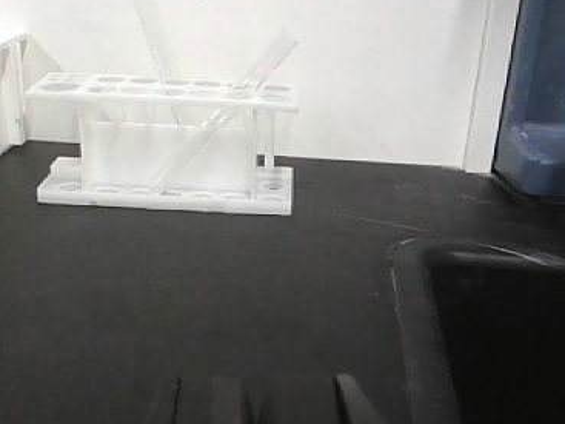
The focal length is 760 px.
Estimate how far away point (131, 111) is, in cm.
63.7
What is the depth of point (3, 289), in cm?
51.3
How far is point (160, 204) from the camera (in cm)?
64.3
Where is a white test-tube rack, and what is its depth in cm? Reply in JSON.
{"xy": [136, 165], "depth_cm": 65.6}
